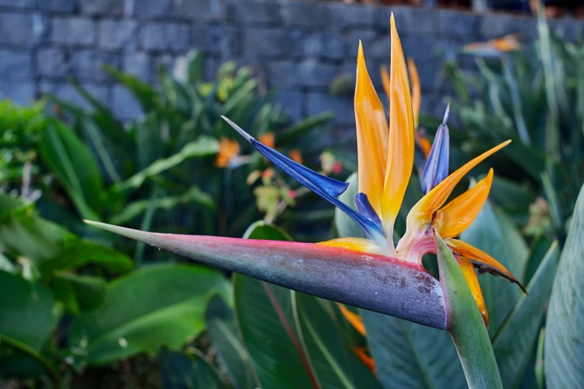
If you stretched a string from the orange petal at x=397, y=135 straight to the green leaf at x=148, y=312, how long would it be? 75.5 cm.
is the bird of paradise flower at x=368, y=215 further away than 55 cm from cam No.
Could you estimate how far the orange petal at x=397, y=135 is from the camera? 34.1 cm.
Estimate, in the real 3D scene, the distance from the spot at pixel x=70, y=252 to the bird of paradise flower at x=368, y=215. 63.6 cm.
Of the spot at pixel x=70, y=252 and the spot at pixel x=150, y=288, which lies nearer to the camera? The spot at pixel x=70, y=252.
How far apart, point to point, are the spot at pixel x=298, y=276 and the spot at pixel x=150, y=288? 77.9 cm.
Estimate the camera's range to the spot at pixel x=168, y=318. 100.1 cm.
